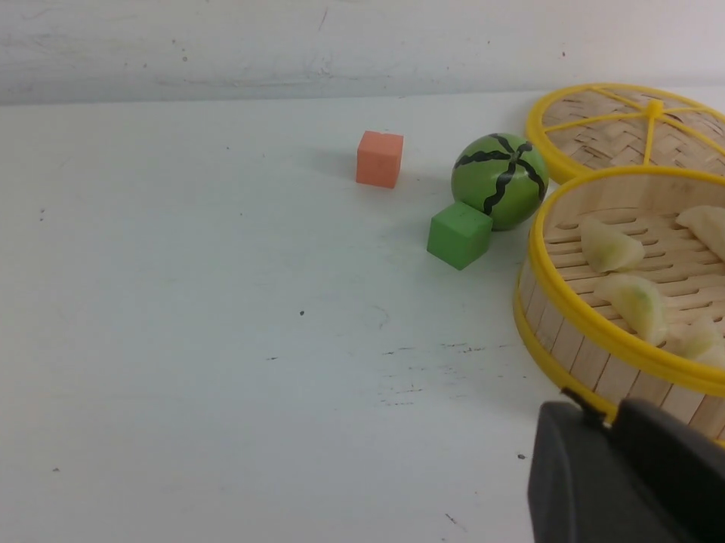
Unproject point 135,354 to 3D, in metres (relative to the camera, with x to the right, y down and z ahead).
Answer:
(-0.149, 0.054, 0.443)

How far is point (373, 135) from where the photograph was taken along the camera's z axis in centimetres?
61.8

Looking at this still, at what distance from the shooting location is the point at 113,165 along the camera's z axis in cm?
62.0

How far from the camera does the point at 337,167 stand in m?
0.64

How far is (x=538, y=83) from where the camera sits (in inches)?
31.60

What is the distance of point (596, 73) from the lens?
31.71 inches

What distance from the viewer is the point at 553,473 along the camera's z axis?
105mm

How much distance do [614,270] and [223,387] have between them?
27.7cm

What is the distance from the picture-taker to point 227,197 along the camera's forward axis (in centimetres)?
58.9

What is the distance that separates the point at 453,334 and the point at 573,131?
0.935ft

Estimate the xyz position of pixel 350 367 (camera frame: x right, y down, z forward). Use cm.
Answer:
(-0.8, 6.3, 44.7)

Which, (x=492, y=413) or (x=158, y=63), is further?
(x=158, y=63)

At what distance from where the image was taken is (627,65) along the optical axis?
806 mm

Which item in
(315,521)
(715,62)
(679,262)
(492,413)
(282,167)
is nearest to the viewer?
(315,521)

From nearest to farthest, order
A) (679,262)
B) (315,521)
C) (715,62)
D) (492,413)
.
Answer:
(315,521) < (492,413) < (679,262) < (715,62)

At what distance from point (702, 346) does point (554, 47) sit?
0.47 m

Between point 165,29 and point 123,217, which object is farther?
point 165,29

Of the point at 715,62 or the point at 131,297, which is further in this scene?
the point at 715,62

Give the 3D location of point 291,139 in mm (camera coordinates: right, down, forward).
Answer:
(-71, -131, 675)

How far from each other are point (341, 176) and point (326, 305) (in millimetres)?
175

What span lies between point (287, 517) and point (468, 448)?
114 mm

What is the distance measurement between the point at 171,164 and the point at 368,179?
0.18m

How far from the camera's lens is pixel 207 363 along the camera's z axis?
0.44 metres
